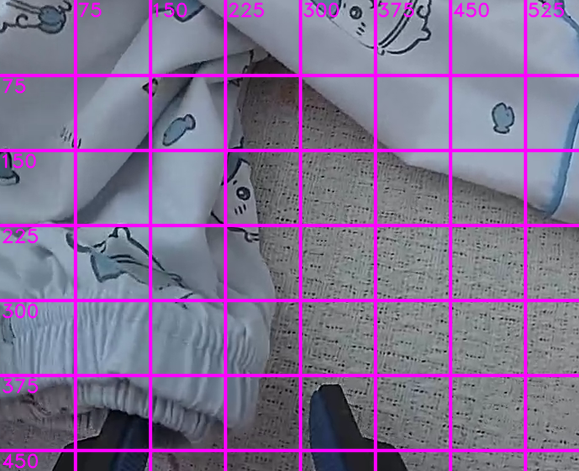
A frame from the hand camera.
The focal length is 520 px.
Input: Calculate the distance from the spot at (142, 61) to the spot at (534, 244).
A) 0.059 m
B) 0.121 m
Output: B)
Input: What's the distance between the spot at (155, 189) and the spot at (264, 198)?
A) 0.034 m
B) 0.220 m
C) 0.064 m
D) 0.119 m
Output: A)
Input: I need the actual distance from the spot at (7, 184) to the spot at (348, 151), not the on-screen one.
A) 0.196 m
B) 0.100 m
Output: B)
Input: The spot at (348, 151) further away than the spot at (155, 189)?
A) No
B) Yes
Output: B)
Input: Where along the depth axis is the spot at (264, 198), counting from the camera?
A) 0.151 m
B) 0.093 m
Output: A)
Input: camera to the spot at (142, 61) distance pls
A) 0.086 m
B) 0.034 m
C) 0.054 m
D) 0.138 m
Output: D)
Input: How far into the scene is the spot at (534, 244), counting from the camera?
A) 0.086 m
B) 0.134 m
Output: B)
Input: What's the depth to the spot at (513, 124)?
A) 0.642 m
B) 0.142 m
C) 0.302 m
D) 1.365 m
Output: B)
